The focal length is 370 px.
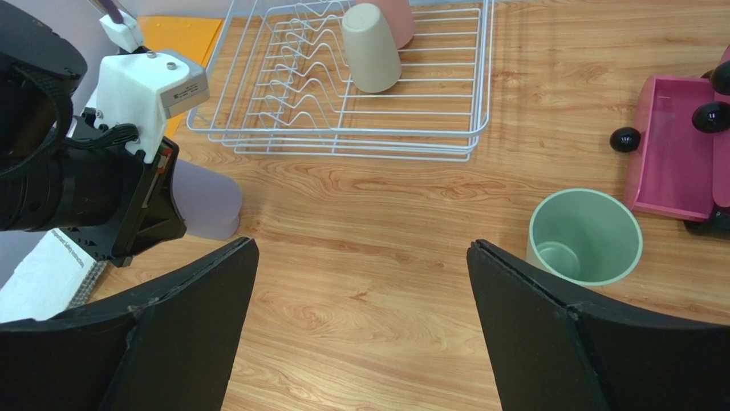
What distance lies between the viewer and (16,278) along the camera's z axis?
638 mm

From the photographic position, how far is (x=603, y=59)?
1.670 feet

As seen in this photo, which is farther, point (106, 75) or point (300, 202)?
point (300, 202)

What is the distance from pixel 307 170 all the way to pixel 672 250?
472mm

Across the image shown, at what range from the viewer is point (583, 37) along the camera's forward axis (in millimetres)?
529

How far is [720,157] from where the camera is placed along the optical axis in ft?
1.151

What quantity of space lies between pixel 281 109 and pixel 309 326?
0.358 m

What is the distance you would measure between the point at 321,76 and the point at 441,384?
0.500m

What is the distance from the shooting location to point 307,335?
1.569 ft

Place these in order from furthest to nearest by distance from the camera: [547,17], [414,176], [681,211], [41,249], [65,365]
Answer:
[41,249], [547,17], [414,176], [681,211], [65,365]

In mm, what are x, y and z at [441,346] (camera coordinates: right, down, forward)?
(95, 168, 432)

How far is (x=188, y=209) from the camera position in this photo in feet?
1.265

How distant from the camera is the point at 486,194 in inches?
19.03

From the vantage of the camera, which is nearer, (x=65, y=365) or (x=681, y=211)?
(x=65, y=365)

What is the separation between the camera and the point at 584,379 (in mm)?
70

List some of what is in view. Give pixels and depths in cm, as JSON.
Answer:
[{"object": "pink tray", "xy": [677, 145], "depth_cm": 42.9}, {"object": "sage green cup", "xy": [584, 238], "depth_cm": 39.3}]

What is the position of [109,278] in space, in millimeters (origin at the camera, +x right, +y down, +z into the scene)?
(-409, 121, 595)

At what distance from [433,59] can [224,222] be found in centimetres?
39.9
